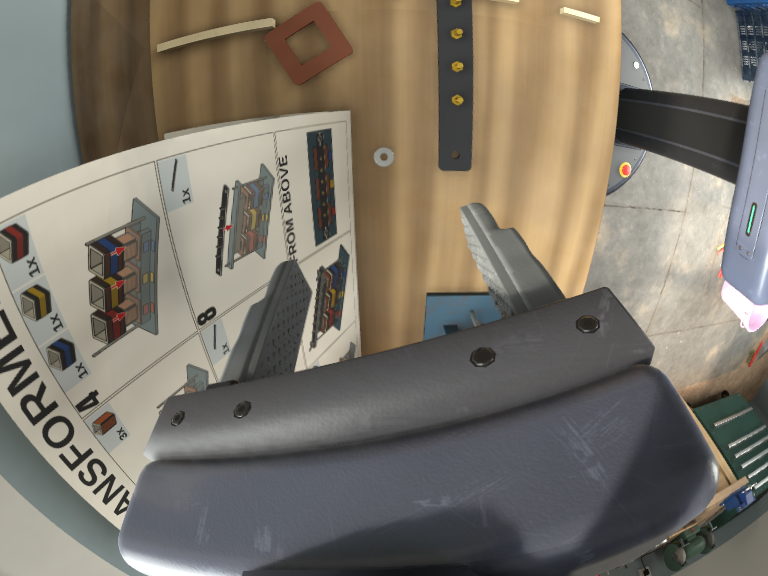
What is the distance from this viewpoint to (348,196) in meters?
0.307

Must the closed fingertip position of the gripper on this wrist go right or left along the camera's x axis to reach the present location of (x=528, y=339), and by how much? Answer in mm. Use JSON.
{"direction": "right", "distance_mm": 27}

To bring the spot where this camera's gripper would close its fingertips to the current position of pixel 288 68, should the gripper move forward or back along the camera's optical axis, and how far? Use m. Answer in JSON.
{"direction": "forward", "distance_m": 0.099}

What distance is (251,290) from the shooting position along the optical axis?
0.224m

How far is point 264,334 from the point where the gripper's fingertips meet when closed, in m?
0.065

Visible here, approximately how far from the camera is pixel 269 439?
0.060m

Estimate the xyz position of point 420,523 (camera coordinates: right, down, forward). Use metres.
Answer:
(0.005, 0.031, 0.040)

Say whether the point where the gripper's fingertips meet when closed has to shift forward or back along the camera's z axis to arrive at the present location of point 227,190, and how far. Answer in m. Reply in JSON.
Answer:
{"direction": "forward", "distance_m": 0.031}

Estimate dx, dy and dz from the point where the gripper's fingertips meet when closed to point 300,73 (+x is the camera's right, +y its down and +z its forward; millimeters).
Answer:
(-70, -166, 102)

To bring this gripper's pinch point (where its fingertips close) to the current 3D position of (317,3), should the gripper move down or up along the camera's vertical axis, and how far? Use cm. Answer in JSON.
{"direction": "up", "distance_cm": 22.1}

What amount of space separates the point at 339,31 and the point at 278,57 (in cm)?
5.6

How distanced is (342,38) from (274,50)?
59mm

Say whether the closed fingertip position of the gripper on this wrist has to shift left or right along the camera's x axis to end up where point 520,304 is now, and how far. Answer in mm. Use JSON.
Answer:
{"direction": "right", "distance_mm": 36}

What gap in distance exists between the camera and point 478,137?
293 mm

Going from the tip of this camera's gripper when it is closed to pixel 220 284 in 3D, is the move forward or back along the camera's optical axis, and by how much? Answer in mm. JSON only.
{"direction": "forward", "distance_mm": 43}

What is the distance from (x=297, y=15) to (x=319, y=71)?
0.057 m

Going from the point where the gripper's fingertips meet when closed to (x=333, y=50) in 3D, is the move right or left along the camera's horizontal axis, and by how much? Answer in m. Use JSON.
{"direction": "left", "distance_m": 0.041}

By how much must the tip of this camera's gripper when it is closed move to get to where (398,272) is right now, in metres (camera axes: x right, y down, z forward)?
(0.016, 0.000, 0.205)

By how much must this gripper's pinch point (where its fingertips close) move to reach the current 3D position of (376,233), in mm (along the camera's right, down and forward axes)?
(-6, -36, 183)

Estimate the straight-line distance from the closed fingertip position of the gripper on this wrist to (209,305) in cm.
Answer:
11.2
